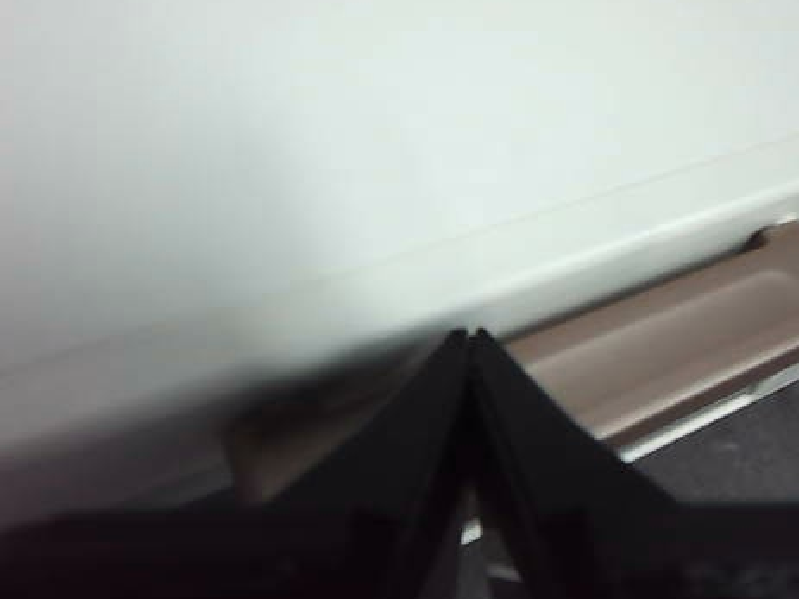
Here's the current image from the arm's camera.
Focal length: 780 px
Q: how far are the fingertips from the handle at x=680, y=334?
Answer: 5.0 centimeters
